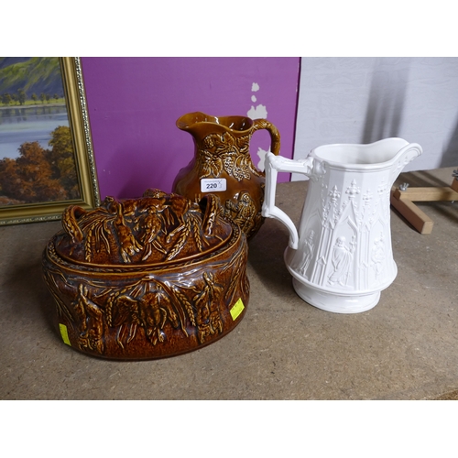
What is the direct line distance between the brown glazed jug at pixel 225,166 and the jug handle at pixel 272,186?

4.8 inches

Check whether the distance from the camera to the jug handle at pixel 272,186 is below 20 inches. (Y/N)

N

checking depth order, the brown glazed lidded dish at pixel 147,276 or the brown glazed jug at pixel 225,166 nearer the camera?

the brown glazed lidded dish

